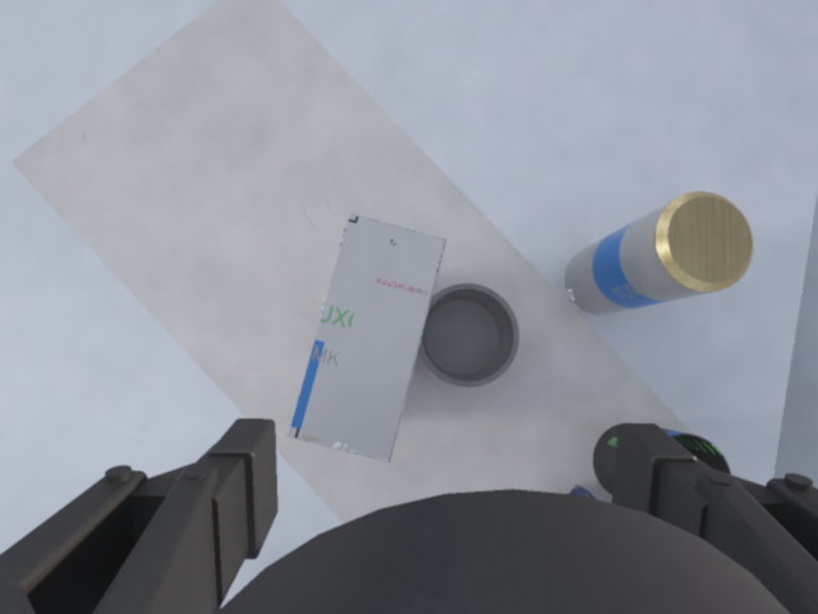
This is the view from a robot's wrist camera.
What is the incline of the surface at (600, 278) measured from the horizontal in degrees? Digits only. 90
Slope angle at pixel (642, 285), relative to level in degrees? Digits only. 90
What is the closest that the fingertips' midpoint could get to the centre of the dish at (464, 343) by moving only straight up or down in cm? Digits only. 6.7
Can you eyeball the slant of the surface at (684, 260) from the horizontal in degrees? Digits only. 1
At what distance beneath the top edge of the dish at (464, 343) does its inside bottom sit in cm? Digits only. 2.5
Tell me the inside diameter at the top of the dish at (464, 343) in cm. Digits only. 6.3
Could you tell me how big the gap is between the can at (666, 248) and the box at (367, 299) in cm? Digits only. 11.4
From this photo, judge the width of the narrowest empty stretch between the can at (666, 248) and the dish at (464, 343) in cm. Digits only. 5.2
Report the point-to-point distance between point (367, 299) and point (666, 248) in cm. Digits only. 15.9
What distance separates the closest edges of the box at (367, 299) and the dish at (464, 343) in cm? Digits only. 0.7
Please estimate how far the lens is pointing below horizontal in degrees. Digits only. 82
